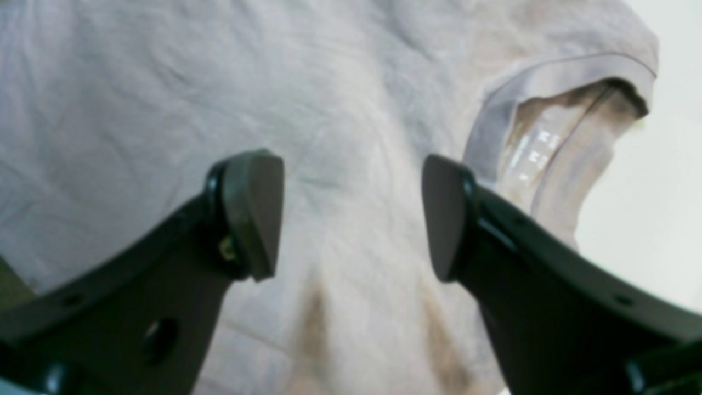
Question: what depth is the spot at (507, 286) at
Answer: About 0.070 m from the camera.

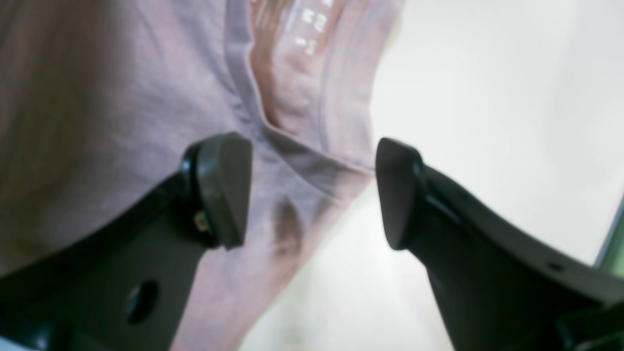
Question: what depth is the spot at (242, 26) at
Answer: About 0.126 m from the camera.

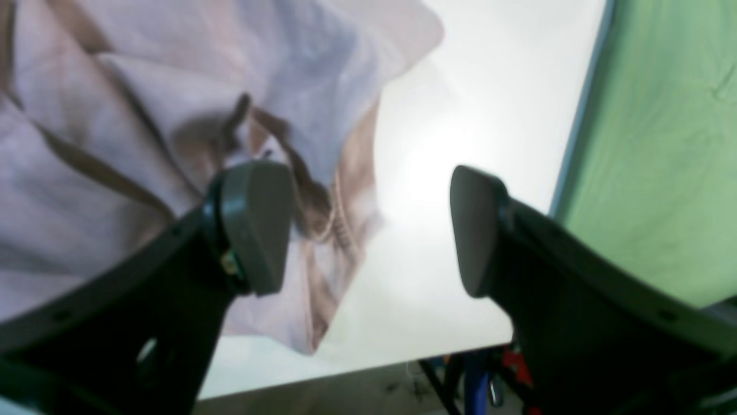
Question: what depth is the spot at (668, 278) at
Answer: About 0.304 m from the camera.

